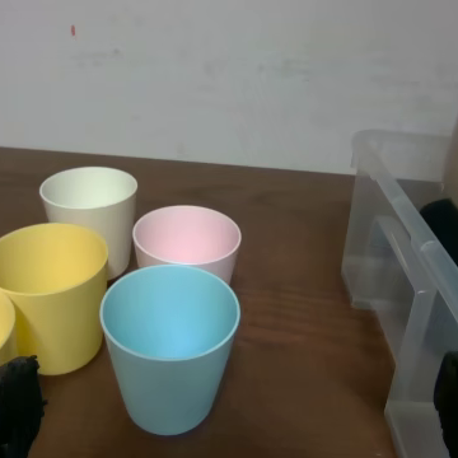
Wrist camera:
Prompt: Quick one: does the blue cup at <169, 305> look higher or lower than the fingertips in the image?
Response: higher

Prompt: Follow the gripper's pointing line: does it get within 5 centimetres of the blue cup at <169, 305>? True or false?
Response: false

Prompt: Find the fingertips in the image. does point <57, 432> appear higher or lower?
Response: lower

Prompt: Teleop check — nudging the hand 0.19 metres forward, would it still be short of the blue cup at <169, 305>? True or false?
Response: false

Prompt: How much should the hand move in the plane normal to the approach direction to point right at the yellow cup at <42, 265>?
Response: left 0.14 metres / down 0.08 metres

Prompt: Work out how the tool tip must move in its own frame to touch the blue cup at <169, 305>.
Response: left 0.04 metres / down 0.09 metres / forward 0.15 metres

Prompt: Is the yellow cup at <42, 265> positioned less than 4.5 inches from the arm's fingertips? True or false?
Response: false

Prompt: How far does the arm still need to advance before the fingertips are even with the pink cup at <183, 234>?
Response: 0.23 metres

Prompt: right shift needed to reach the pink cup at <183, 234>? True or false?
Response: false

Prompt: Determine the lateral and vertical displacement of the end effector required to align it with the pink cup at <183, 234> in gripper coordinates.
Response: left 0.04 metres / down 0.08 metres

